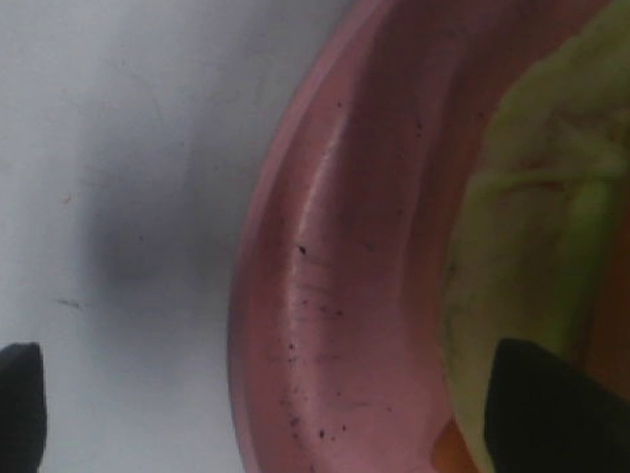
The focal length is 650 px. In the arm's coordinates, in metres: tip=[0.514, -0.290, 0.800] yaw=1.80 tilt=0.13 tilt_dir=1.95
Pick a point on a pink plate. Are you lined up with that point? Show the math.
Pink plate: pixel (334, 322)
Where the gripper would land: (242, 292)
Gap right in the image ≈ 0.023 m
Gap up in the image ≈ -0.010 m
Image right, in the arm's axes = (cos(yaw), sin(yaw)) = (cos(1.80), sin(1.80)) = (-0.227, 0.974)
Image up, in the arm's axes = (-sin(yaw), cos(yaw)) = (-0.974, -0.227)
Move = gap right * image right + gap up * image up = 0.023 * (-0.227, 0.974) + (-0.010) * (-0.974, -0.227) = (0.005, 0.025) m
Target = tip + move = (0.514, -0.290) + (0.005, 0.025) = (0.519, -0.265) m
Length of the move = sqrt(0.005^2 + 0.025^2) = 0.025 m
Lined up (within 0.02 m)? 0.025 >= 0.02, so no
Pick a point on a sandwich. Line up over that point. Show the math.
Sandwich: pixel (544, 217)
Where the gripper would land: (242, 292)
Gap right in the image ≈ 0.060 m
Gap up in the image ≈ 0.025 m
Image right, in the arm's axes = (cos(yaw), sin(yaw)) = (cos(1.80), sin(1.80)) = (-0.227, 0.974)
Image up, in the arm's axes = (-sin(yaw), cos(yaw)) = (-0.974, -0.227)
Move = gap right * image right + gap up * image up = 0.060 * (-0.227, 0.974) + 0.025 * (-0.974, -0.227) = (-0.038, 0.053) m
Target = tip + move = (0.514, -0.290) + (-0.038, 0.053) = (0.476, -0.237) m
Length of the move = sqrt((-0.038)^2 + 0.053^2) = 0.065 m
Already lined up (within 0.02 m)? 0.065 >= 0.02, so no
